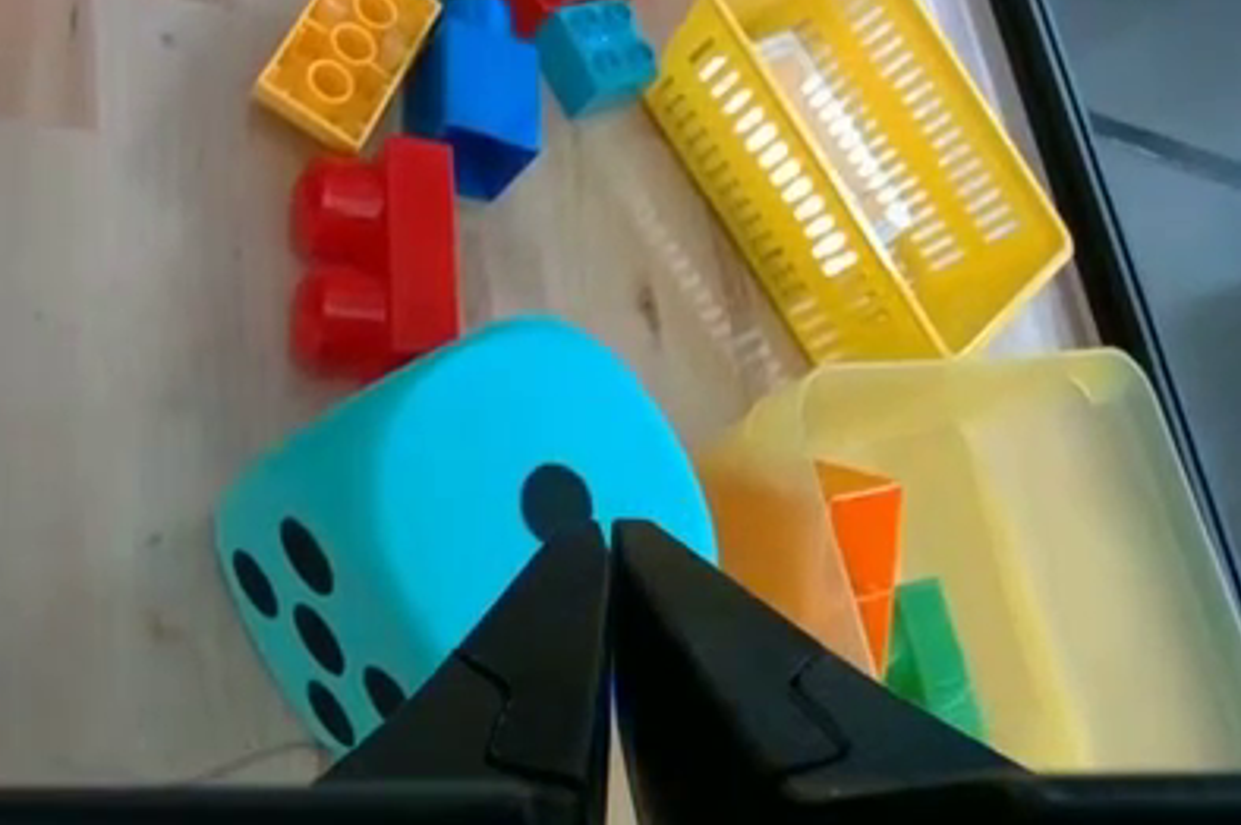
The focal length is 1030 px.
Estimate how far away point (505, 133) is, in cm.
29.5
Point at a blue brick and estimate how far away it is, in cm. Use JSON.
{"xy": [477, 77], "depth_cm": 29.6}
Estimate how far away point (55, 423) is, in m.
0.238
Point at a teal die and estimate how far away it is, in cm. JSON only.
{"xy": [511, 442], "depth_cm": 20.3}
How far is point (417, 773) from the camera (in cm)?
6.1
